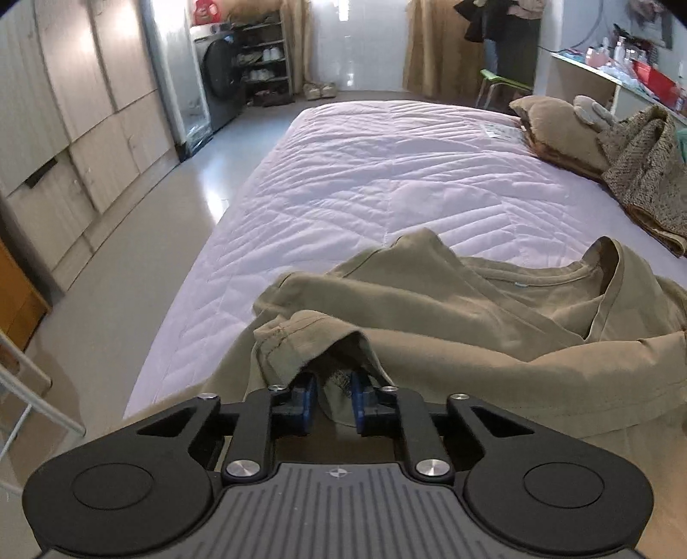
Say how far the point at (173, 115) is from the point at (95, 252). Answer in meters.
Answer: Roughly 0.917 meters
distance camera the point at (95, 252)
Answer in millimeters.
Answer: Roughly 1154 millimeters
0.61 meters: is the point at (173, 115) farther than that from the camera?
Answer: Yep
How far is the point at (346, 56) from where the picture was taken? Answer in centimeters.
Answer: Roughly 225.7 centimeters
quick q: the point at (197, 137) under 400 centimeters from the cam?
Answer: Yep
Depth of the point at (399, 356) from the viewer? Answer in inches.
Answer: Roughly 5.8 inches
